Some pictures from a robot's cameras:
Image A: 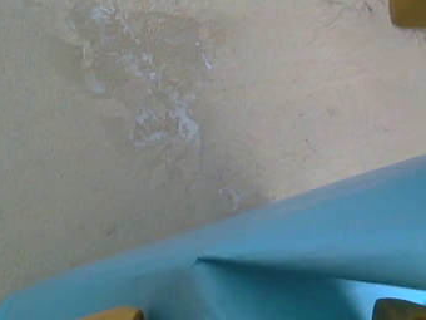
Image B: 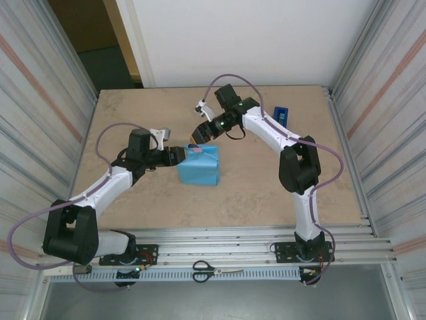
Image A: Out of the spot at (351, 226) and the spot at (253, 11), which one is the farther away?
The spot at (253, 11).
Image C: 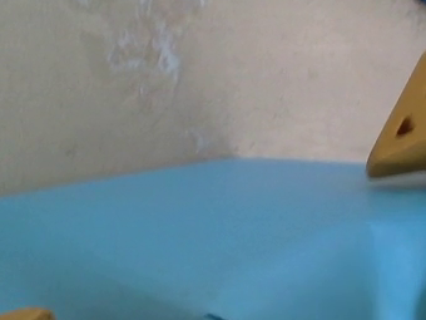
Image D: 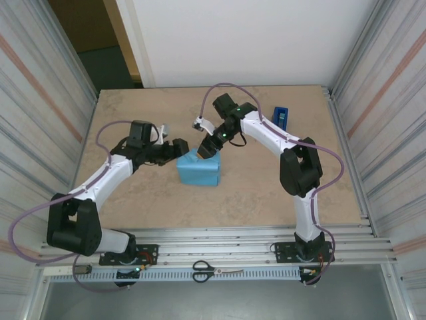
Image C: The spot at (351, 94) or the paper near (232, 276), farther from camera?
The spot at (351, 94).
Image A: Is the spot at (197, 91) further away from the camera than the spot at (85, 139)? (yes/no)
Yes.
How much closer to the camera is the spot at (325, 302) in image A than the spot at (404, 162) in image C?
55 millimeters.
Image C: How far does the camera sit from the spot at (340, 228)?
112 millimeters.
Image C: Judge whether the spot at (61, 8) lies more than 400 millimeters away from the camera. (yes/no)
No.
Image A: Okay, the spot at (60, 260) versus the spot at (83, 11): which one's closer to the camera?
The spot at (60, 260).
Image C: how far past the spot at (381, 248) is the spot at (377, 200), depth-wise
23 millimeters.
